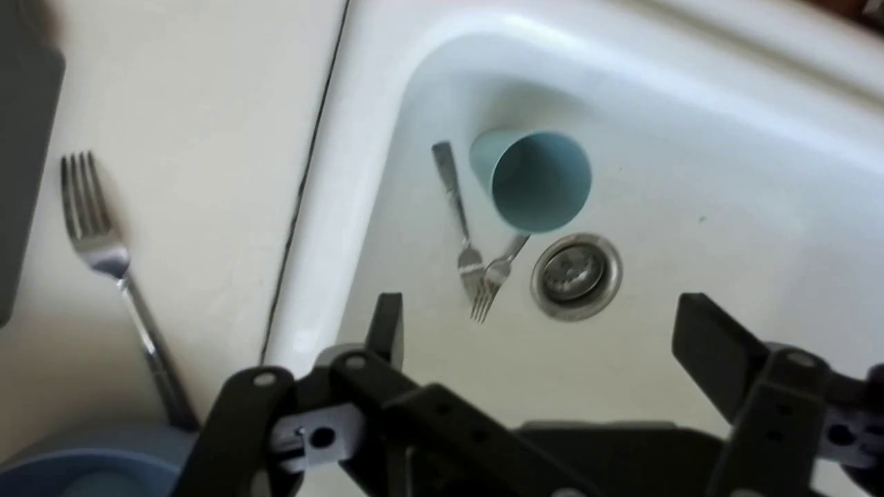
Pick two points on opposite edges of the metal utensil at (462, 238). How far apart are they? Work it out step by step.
Real span ≈ 18.0 cm
Edge pixels: (439, 142), (477, 295)
Apparent span = √((477 - 439)² + (295 - 142)²) = 158 px
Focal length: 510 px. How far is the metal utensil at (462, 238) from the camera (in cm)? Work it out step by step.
Distance from the camera = focal length × real span / apparent span = 510 × 18.0 / 158 = 58.1 cm
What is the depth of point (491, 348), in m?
0.61
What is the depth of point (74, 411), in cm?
34.8
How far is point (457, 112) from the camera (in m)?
0.51
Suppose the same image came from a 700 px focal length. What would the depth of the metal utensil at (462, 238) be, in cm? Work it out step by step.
Distance from the camera = focal length × real span / apparent span = 700 × 18.0 / 158 = 79.7 cm
